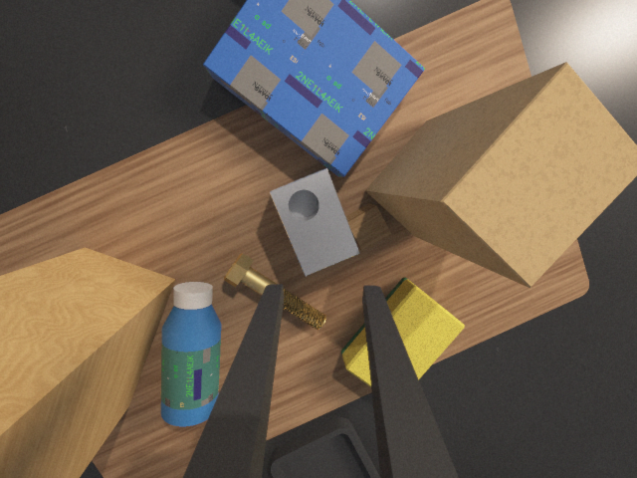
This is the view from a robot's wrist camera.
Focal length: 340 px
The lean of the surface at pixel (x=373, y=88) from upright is 90°.
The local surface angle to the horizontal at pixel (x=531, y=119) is 0°.
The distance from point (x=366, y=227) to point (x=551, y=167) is 5.6 in.
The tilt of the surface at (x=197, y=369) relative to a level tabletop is 26°.
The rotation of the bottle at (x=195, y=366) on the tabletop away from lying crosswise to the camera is 85°.
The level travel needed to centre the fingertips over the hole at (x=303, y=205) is 0.8 in.
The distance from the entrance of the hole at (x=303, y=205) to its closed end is 0.9 in.
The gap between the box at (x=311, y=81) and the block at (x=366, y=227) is 1.3 in.
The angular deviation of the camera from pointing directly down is 11°.
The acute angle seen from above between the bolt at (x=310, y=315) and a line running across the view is 35°.
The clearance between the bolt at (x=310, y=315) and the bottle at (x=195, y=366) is 0.4 in.
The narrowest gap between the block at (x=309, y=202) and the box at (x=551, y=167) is 1.2 in.
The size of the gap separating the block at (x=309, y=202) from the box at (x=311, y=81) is 0.2 in.
